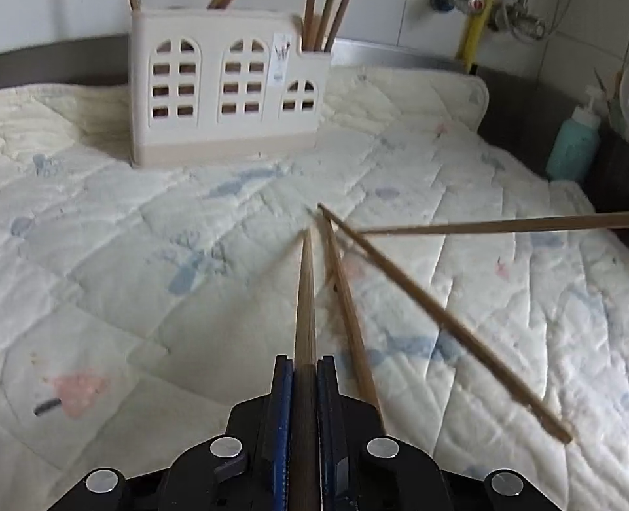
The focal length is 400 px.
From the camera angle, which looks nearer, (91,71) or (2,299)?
(2,299)

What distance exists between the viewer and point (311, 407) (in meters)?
0.10

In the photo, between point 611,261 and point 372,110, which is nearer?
point 611,261

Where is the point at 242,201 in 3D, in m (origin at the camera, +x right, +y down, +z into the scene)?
(-0.056, -0.042, 0.311)

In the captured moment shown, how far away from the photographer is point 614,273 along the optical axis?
1.036 ft

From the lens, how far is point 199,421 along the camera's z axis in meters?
0.16

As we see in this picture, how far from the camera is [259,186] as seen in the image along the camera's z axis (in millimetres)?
335

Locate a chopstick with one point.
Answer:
(305, 315)

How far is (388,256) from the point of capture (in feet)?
0.92

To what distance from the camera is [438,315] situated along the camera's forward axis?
0.23 meters

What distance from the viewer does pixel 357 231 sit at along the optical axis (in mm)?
298

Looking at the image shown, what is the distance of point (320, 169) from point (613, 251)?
334 millimetres

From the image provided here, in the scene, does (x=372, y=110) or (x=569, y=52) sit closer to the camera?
(x=372, y=110)

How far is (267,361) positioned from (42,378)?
0.11 m

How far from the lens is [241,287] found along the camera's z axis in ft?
0.76

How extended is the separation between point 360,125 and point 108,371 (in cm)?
42.1

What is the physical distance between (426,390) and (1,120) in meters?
0.45

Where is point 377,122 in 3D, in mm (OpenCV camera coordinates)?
(82, -174, 501)

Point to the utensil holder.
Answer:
(232, 95)
